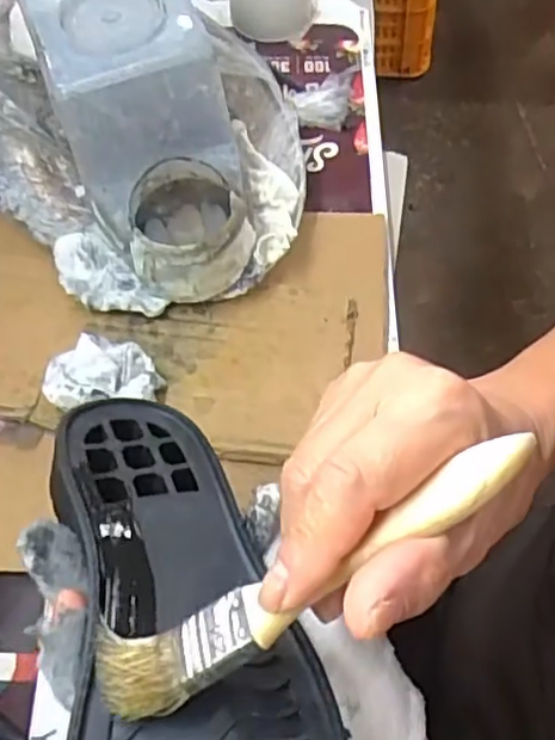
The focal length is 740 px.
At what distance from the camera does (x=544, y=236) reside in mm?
1428

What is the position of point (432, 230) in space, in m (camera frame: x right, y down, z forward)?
(0.311, -0.279, 1.449)

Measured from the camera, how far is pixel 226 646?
0.710ft

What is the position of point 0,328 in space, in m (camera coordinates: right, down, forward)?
(-0.183, -0.028, 0.504)

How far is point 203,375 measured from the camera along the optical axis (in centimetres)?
47.5

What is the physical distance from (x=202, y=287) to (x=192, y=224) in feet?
0.17

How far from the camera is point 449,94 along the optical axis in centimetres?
159.1

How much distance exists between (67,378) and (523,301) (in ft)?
3.68

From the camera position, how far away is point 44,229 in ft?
1.74

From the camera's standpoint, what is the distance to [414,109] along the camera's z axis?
1580 millimetres

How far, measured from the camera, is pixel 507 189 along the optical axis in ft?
4.87

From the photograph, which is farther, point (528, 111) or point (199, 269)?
point (528, 111)

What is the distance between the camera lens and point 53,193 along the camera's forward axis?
54.8 centimetres

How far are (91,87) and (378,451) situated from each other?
0.31 meters

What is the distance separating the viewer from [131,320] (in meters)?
0.50

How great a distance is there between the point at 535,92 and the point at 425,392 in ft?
5.26

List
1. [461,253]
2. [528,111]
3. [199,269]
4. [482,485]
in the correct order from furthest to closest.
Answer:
[528,111] > [461,253] > [199,269] > [482,485]

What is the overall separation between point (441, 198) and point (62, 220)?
110.0 centimetres

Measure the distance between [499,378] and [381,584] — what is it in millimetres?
133

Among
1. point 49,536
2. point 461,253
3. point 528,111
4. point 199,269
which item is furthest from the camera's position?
point 528,111

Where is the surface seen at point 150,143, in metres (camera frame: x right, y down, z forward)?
(-0.079, -0.143, 0.467)

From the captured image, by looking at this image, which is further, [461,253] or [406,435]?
[461,253]

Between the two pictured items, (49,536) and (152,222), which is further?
(152,222)
